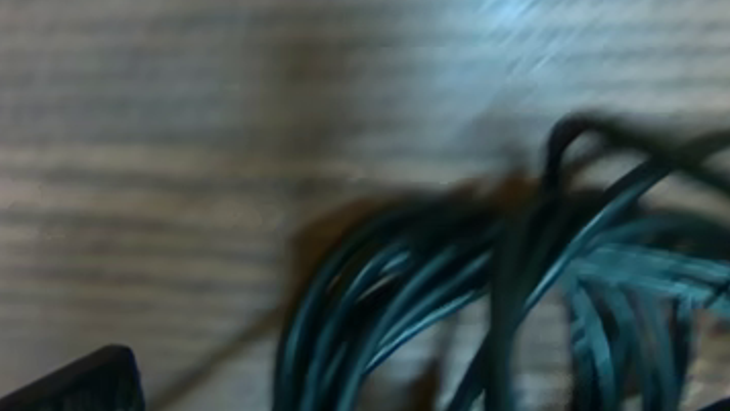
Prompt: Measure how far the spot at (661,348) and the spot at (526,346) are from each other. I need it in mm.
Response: Approx. 32 millimetres.

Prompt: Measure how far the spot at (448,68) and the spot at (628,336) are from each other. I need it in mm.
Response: Approx. 74 millimetres.

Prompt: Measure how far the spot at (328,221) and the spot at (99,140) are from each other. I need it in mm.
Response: Approx. 51 millimetres.

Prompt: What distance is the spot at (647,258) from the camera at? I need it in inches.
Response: Approx. 5.5 inches.

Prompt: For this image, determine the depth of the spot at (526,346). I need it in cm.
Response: Approx. 15.8 centimetres.

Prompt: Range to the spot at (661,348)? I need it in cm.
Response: Approx. 15.0 centimetres.

